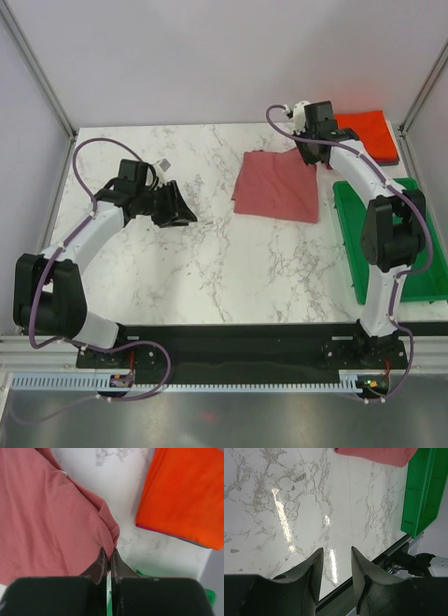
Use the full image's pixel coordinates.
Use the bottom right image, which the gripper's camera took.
Compared with the fingertips, the tray seen at (x=421, y=493) sits off to the side by 27.0 centimeters to the right.
Projected onto the approach axis, the distance from the fingertips to the tray seen at (x=421, y=493) comes to 29.1 centimeters.
